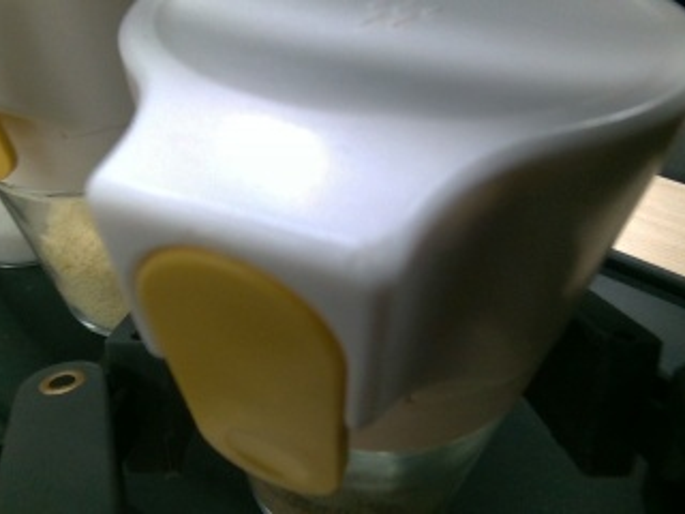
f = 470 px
pixel column 609, row 412/pixel column 37, row 215 farther from lens: Pixel column 37, row 215.
pixel column 604, row 273 distance to camera: 196mm.
farther from camera (pixel column 673, row 339 vs pixel column 75, row 429): Pixel column 673, row 339.
pixel column 677, row 418 camera depth: 63mm.
pixel column 617, row 422 depth from viewpoint: 73mm.
line length pixel column 609, row 412 to pixel column 604, row 273: 142mm.
direct distance pixel column 677, row 418–pixel column 37, row 215: 129mm.
